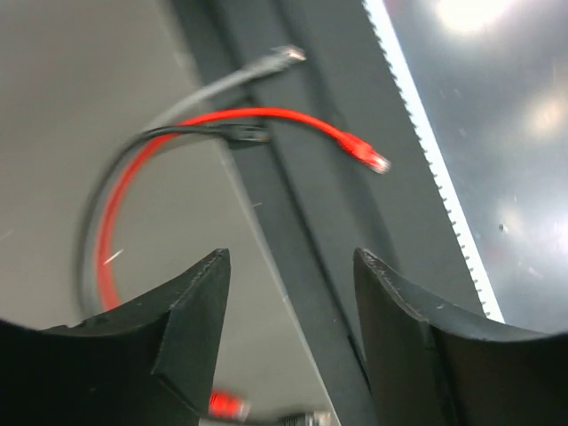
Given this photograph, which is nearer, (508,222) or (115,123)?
(115,123)

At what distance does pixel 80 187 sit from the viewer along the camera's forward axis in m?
0.275

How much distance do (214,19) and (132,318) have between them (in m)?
0.269

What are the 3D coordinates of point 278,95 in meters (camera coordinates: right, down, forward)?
(-0.008, -0.095, 0.278)

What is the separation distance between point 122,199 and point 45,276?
0.088 metres

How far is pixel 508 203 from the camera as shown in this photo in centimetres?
29.5

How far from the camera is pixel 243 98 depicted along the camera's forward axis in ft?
0.921

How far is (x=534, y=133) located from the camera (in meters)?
0.294

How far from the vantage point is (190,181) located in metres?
0.281

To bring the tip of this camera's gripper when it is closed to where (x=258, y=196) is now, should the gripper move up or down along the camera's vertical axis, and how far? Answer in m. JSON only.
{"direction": "up", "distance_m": 0.033}

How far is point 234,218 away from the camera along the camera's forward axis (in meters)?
0.285

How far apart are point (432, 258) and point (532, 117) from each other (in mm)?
148

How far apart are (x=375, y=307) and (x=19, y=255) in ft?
0.968

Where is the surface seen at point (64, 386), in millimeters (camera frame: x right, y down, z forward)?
(-32, 25, 49)

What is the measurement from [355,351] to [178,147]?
22.6 centimetres

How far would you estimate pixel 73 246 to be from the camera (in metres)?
0.277

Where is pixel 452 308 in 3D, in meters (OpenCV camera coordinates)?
(0.040, 0.023, 0.085)

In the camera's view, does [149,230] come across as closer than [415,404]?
No

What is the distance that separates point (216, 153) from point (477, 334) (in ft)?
0.814

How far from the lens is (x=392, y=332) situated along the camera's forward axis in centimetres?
8.9

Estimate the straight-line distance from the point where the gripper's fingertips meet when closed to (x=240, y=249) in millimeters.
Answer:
143

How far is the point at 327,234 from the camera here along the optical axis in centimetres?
28.7

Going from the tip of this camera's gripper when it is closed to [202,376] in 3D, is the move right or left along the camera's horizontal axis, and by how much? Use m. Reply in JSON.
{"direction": "left", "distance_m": 0.027}

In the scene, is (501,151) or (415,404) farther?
(501,151)

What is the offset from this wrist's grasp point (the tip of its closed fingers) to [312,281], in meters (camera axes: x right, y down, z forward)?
(0.020, 0.039, 0.145)
